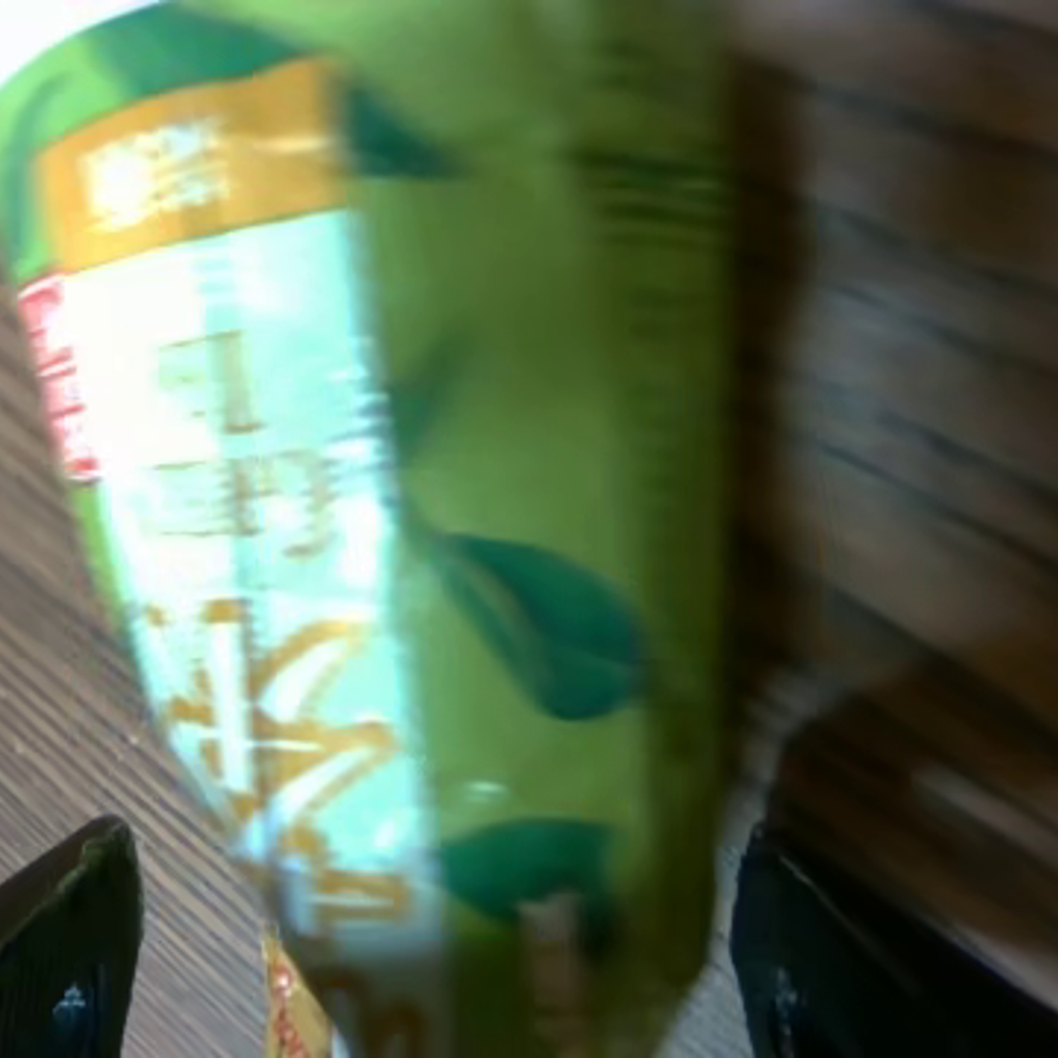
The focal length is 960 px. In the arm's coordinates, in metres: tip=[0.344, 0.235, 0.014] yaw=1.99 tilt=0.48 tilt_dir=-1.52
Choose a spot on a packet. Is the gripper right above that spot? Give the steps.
Packet: pixel (354, 210)
Spot straight below the gripper: (430, 874)
Offset right in the picture ≈ 0.004 m
Offset up in the picture ≈ 0.062 m
Picture right, in the arm's axes = (cos(yaw), sin(yaw)) = (cos(1.99), sin(1.99)) = (-0.407, 0.913)
Picture up, in the arm's axes = (-sin(yaw), cos(yaw)) = (-0.913, -0.407)
Move = offset right * picture right + offset up * picture up = 0.004 * (-0.407, 0.913) + 0.062 * (-0.913, -0.407) = (-0.058, -0.022) m
Goal = tip + move = (0.344, 0.235) + (-0.058, -0.022) = (0.286, 0.213) m
Length of the move = sqrt((-0.058)^2 + (-0.022)^2) = 0.062 m
Lined up (within 0.02 m)? 0.062 >= 0.02, so no
